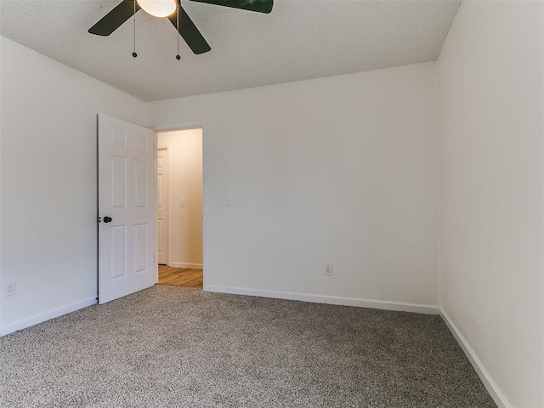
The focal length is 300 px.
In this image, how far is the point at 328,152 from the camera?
3.10m

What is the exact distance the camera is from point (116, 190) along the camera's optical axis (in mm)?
3283

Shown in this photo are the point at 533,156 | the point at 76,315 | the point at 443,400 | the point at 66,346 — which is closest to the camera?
the point at 533,156

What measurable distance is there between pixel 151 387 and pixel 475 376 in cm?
182

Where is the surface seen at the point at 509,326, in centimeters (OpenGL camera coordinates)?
(109, -56, -137)

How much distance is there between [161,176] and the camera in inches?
198

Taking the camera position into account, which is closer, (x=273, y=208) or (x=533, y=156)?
(x=533, y=156)

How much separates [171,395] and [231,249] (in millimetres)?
1960

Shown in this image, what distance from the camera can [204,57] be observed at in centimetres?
270

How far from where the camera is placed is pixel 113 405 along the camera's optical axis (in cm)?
148

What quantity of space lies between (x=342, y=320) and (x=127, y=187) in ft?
8.84

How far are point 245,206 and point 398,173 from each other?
1.64 m

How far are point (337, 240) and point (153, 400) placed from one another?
2099mm

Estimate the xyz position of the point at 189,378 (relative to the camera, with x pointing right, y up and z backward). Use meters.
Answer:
(-0.47, -1.00, -1.71)

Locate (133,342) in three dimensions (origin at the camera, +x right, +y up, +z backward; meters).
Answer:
(-1.00, -1.01, -2.17)

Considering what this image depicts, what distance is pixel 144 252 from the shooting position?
3639 millimetres

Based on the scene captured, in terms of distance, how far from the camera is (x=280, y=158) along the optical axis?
10.7 ft

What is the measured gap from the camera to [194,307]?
2.96 meters

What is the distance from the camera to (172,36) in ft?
7.76

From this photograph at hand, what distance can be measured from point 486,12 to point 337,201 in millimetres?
1838

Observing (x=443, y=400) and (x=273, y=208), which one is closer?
(x=443, y=400)

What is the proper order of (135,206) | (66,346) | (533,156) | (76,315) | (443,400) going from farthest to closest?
(135,206)
(76,315)
(66,346)
(443,400)
(533,156)
